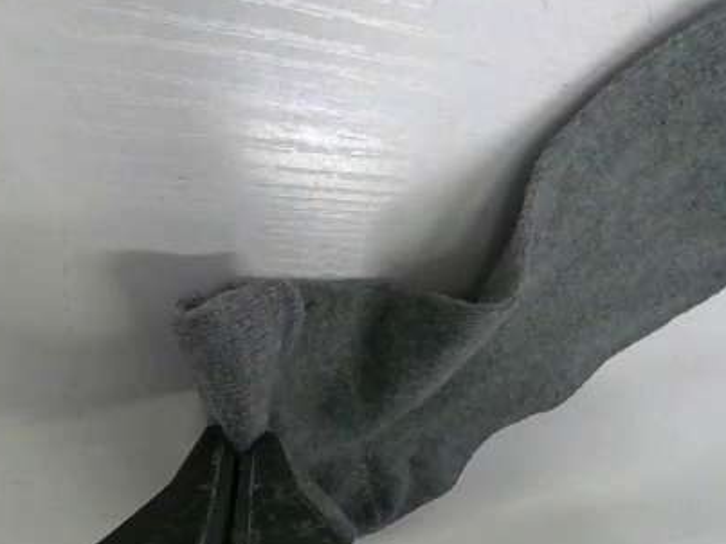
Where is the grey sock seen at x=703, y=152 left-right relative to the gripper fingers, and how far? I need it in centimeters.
11.4 cm to the right
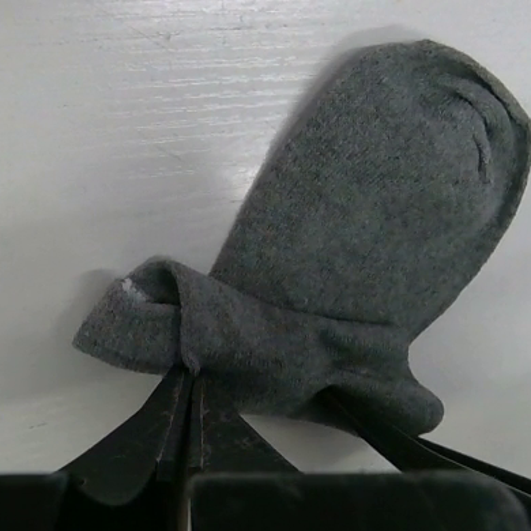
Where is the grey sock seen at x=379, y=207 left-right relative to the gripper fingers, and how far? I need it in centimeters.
5.4 cm to the right
